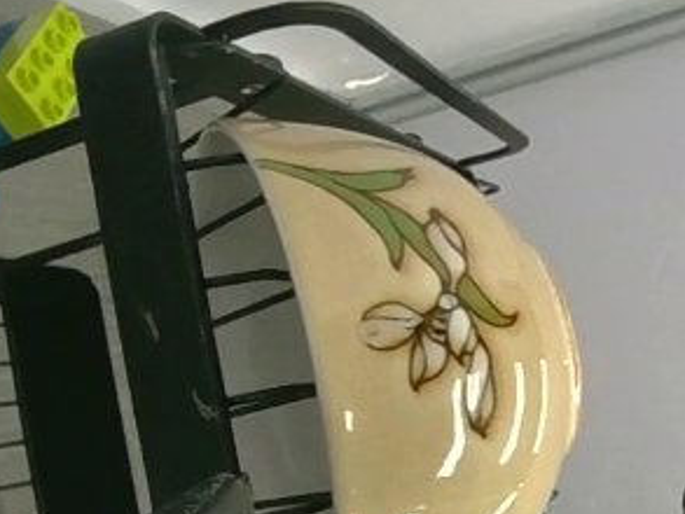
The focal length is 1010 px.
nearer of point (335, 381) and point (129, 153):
point (335, 381)
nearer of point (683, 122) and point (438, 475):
point (438, 475)
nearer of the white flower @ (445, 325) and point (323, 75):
the white flower @ (445, 325)
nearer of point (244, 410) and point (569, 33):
point (244, 410)
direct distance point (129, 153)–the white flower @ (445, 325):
7 centimetres
